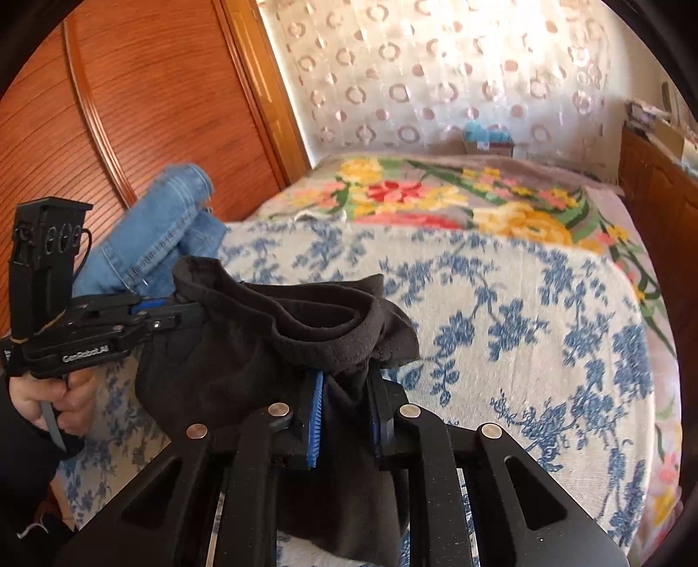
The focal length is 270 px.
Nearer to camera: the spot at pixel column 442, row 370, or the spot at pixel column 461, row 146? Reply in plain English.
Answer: The spot at pixel column 442, row 370 is the nearer one.
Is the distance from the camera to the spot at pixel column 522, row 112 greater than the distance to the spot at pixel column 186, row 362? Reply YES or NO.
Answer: YES
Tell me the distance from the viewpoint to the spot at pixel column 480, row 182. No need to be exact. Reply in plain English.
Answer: Roughly 83 cm from the viewpoint.
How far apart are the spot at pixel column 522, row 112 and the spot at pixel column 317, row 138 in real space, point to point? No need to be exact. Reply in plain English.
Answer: Close to 157 cm.
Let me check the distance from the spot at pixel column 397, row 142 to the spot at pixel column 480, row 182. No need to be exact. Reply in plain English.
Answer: I'd say 109 cm.
